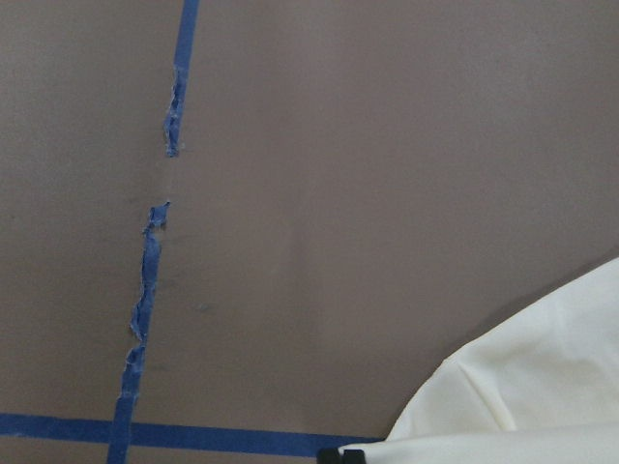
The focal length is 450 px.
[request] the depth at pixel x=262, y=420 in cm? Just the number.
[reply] 21.1
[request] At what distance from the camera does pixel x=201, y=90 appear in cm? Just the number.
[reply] 26.5
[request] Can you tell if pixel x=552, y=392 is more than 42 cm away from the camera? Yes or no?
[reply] No.
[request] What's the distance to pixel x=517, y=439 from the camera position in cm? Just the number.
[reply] 19.1
